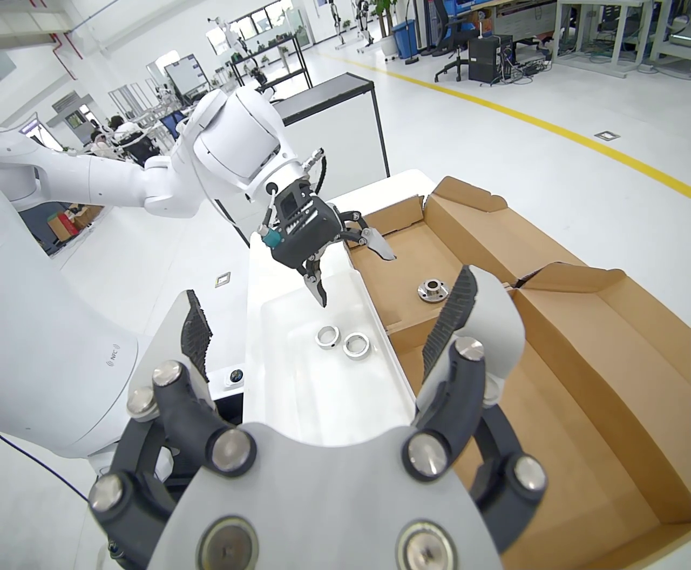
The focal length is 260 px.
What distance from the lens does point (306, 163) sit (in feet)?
1.057

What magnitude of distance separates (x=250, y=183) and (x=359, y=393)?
1.159 feet

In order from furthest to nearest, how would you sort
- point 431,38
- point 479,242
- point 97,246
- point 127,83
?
point 127,83 → point 431,38 → point 97,246 → point 479,242

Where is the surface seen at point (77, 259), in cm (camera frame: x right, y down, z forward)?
(-324.7, -19.2, 322.1)

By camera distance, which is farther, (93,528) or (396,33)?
(396,33)

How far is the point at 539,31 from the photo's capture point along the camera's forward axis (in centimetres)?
274.6

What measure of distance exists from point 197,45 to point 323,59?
254.6cm

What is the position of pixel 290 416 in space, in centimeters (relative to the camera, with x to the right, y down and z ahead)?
(-7.1, 23.8, 43.2)

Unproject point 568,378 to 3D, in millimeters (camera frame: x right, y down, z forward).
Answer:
(319, 141, 327)

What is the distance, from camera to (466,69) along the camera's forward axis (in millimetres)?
3344

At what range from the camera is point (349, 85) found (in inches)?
37.41

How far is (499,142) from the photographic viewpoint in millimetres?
2035

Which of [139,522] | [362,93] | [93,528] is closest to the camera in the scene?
[139,522]

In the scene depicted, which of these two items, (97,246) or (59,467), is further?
(97,246)

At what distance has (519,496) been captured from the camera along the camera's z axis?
0.174ft

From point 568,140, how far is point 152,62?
720.4 centimetres

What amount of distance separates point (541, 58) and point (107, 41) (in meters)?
7.534

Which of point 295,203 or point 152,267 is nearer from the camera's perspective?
point 295,203

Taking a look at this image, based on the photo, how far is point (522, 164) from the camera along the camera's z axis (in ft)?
5.800

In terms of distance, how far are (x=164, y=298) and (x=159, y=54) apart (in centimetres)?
599.6

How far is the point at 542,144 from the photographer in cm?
183.5

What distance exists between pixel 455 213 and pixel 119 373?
2.250 feet

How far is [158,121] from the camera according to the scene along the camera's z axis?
4.235 m
